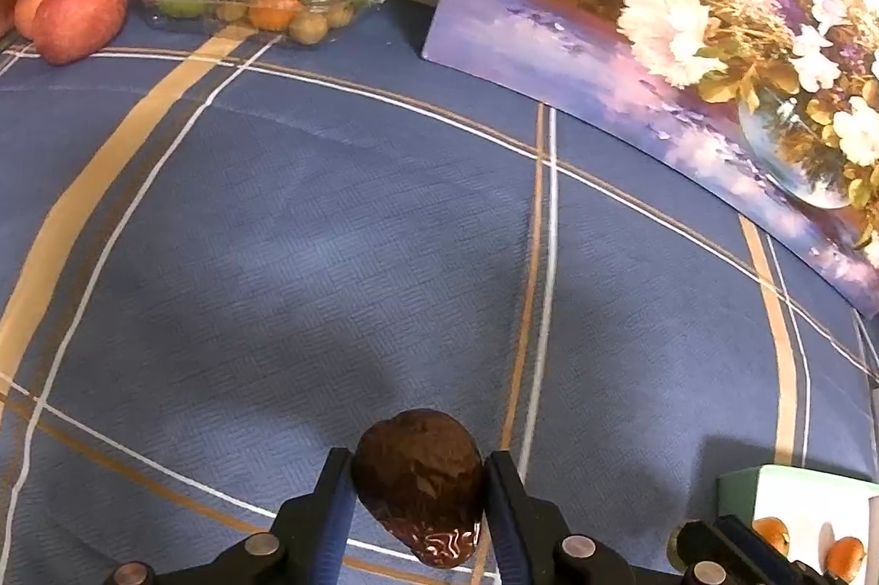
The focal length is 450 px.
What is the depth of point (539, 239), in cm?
21.9
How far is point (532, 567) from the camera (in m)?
0.074
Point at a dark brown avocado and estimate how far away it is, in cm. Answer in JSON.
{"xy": [418, 482], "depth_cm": 10.7}
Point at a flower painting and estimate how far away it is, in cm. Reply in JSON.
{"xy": [733, 22], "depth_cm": 18.1}
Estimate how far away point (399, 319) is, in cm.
18.5
